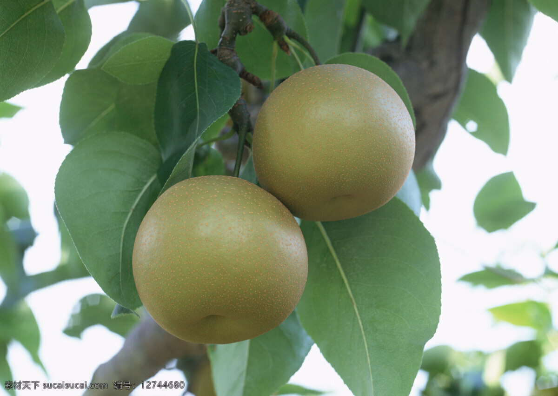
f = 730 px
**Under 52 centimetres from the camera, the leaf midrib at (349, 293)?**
Yes.

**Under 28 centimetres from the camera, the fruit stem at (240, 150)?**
No.

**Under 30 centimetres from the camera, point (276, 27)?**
No.

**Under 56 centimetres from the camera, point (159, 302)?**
Yes.

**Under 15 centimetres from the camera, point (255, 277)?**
No.

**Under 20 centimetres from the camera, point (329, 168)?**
No.

